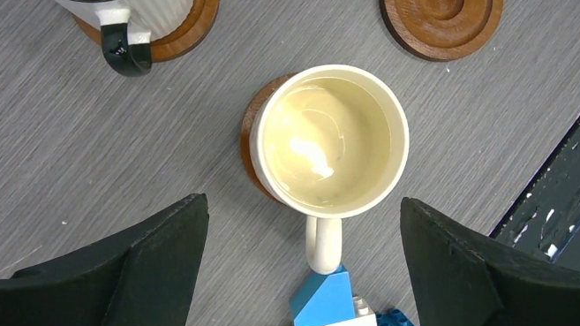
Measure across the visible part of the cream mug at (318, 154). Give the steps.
Real size ~ 8.9 cm
Opposite edges: (257, 112), (381, 199)
Size in pixels = sqrt((381 - 257)**2 + (199 - 112)**2) = 151 px
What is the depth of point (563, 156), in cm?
35.6
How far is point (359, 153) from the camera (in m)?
0.298
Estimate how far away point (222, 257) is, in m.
0.308
